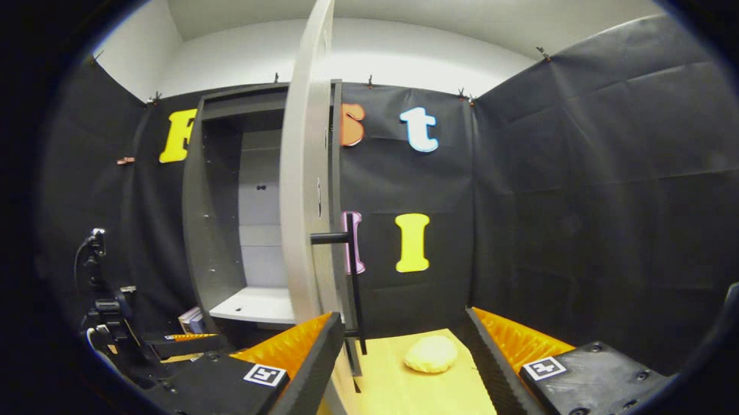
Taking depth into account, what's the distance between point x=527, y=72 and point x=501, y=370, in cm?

About 110.5 cm apart.

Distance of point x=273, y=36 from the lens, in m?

1.023 m, roughly.

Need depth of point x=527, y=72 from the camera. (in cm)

Looks like 68.3 cm.

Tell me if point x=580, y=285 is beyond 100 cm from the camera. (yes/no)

No.

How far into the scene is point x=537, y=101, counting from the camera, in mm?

Roughly 669 mm.

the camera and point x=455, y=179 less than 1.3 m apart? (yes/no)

Yes.

